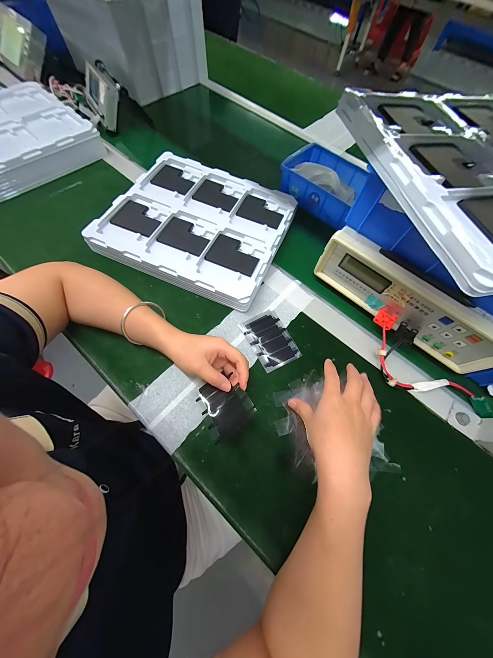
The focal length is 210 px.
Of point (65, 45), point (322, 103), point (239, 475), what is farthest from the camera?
point (322, 103)

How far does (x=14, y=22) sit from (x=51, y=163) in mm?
488

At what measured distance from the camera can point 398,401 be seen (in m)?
0.328

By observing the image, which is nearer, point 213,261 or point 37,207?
point 213,261

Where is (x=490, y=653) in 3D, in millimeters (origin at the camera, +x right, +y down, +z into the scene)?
(255, 338, 224)

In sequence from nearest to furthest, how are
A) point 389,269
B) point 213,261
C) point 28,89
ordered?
point 389,269
point 213,261
point 28,89

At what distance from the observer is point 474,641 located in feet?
0.749

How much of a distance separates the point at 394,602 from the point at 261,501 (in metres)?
0.174

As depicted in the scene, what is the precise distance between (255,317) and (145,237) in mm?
250

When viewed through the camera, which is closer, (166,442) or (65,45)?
(166,442)

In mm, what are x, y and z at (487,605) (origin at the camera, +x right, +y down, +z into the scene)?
(271, 311, 241)

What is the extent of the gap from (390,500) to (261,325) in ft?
0.960

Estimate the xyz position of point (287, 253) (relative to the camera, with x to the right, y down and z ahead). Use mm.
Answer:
(86, -157, 448)

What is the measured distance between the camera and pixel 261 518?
0.858 ft

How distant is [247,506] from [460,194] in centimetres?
41.9

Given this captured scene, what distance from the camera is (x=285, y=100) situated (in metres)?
1.000

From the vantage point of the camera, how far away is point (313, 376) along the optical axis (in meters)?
0.338

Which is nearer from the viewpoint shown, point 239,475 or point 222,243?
point 239,475

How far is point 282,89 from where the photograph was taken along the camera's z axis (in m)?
0.948

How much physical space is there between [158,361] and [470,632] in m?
0.478

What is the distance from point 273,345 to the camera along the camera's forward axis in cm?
35.5

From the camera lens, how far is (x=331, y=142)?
62.4 cm

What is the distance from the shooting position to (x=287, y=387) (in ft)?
1.076
